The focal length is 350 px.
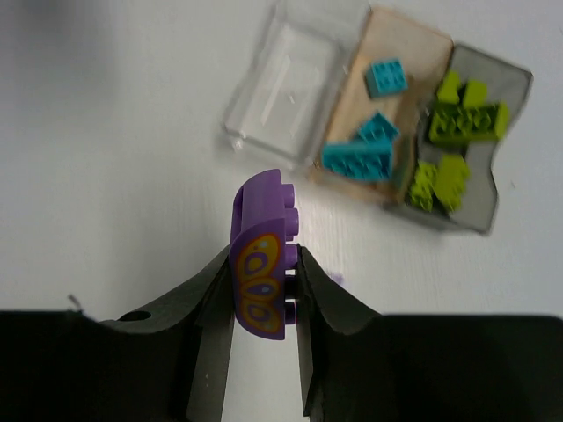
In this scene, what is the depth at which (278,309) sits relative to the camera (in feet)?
0.405

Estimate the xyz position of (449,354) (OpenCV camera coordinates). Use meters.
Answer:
(0.015, 0.013, 0.031)

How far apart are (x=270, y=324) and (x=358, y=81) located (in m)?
0.312

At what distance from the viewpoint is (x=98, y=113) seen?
336 mm

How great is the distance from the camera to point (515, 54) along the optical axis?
0.385 metres

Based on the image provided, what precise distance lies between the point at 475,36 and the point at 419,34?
0.120 meters

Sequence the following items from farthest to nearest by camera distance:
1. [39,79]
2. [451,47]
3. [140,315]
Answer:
[39,79] → [451,47] → [140,315]

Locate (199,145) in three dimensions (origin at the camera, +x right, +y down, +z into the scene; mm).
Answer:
(-82, -70, 342)

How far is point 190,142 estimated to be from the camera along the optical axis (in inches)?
13.46

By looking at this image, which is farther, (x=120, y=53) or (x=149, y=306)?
(x=120, y=53)

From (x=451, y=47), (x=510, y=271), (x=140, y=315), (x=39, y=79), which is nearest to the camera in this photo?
(x=140, y=315)

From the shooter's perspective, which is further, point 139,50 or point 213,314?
point 139,50

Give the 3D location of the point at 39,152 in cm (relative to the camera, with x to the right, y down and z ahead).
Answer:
(-23.3, -6.1, 32.7)

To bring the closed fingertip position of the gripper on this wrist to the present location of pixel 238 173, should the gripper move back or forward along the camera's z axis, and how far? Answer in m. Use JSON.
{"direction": "forward", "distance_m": 0.194}

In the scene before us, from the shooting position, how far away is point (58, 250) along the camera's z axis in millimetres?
320

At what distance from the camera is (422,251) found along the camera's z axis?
13.90 inches

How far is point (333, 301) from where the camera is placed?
0.088 m

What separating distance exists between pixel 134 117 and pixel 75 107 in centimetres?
5.7

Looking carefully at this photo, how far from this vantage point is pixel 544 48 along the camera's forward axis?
389mm

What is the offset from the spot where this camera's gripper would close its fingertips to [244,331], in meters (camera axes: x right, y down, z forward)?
(-0.030, 0.093, 0.179)

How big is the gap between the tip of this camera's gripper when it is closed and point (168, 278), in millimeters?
209

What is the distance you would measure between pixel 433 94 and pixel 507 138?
129 mm

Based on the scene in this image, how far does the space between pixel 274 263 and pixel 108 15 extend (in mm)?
364

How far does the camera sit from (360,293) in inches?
13.51

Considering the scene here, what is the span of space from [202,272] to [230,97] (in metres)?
0.278

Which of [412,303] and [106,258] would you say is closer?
[106,258]

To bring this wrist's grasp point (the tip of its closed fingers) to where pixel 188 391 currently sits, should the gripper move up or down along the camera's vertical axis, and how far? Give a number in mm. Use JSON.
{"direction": "down", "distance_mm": 17}
